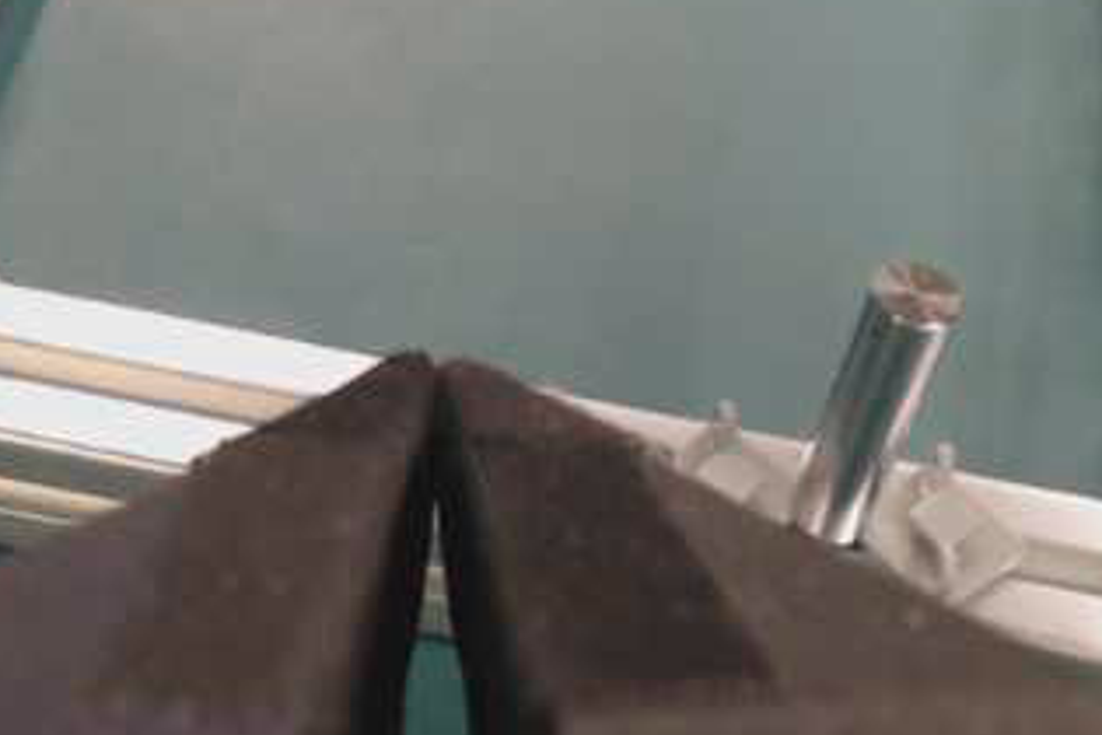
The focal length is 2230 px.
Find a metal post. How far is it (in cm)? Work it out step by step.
Position in the image: (907, 316)
Opposite edges: (835, 385), (916, 419)
Size in the image = √((916 − 835)² + (419 − 385)²) = 88 px
Real size ≈ 1.2 cm
Depth = focal length × real size / size in the image = 2230 × 1.2 / 88 = 30.4 cm
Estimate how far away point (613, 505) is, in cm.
11.1
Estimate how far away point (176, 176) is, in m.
0.408
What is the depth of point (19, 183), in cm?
40.4
